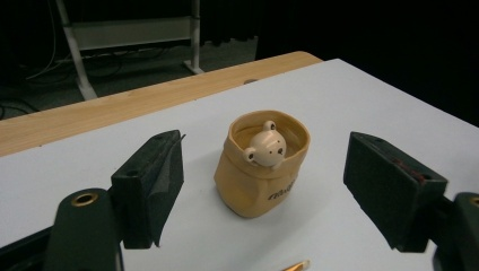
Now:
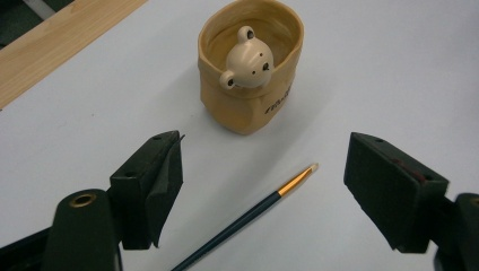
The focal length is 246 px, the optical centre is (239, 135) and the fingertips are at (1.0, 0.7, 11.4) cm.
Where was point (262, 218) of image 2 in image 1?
out of view
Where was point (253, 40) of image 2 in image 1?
[274, 131]
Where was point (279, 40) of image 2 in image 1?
[289, 145]
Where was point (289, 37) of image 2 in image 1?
[297, 144]
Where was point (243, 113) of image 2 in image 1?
[250, 193]
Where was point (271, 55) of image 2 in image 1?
[285, 144]
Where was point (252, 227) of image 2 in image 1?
out of view
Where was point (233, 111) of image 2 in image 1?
[242, 189]
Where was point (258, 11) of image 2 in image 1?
[277, 121]
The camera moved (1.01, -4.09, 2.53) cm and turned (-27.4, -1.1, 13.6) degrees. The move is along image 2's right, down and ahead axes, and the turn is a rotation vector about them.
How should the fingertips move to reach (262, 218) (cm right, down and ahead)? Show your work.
In image 1: out of view, so can't triangulate
Depth ≈ 19.9 cm
Right of the camera = (x - centre x) · depth / focal length = (262 - 239) · 19.9 / 246 = 1.9 cm
Down from the camera = (y - centre y) · depth / focal length = (218 - 135) · 19.9 / 246 = 6.7 cm
Offset = (right, down, depth) - fingertips = (1.9, 6.7, 19.9) - (1.0, 0.7, 11.4) = (0.9, 6.0, 8.5) cm
Between the fingers? no
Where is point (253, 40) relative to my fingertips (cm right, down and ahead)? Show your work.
In image 1: (274, 131)
Lens distortion: small
Corrected for the turn = (274, 131) rotated by (27.4, 1.1, -13.6) degrees = (267, -7)
Shift in y = -7 - 40 = -47 px
Pixels from centre = -7 - 135 = -142 px
Depth = (focal length · move down - pixels from centre · move ahead) / shift = (246 · (-4.09) - (-142) · 2.53) / (-47) = (-1006.14 - (-359.26)) / (-47) = -646.88 / (-47) = 13.8 cm
Right of the camera = (x - centre x) · depth / focal length = (253 - 239) · 13.8 / 246 = 0.8 cm
Down from the camera = (y - centre y) · depth / focal length = (40 - 135) · 13.8 / 246 = -5.3 cm
Offset = (right, down, depth) - fingertips = (0.8, -5.3, 13.8) - (1.0, 0.7, 11.4) = (-0.2, -6.0, 2.4) cm
Between the fingers? no
